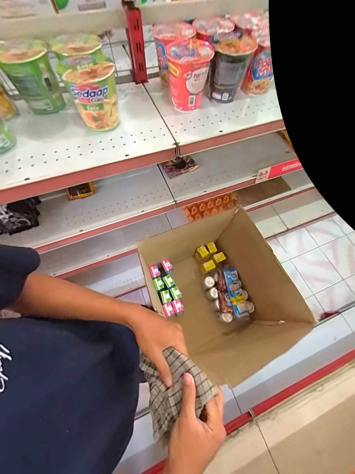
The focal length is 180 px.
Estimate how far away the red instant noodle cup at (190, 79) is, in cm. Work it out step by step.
Endpoints: (188, 40), (196, 109)
Actual span ≈ 17.2 cm
Apparent span = sqrt((196 - 188)^2 + (109 - 40)^2) = 69 px
Depth = focal length * actual span / apparent span = 180 * 17.2 / 69 = 44.9 cm
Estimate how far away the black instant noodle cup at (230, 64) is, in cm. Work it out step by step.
Endpoints: (243, 33), (214, 101)
Actual span ≈ 18.7 cm
Apparent span = sqrt((243 - 214)^2 + (101 - 33)^2) = 74 px
Depth = focal length * actual span / apparent span = 180 * 18.7 / 74 = 45.5 cm
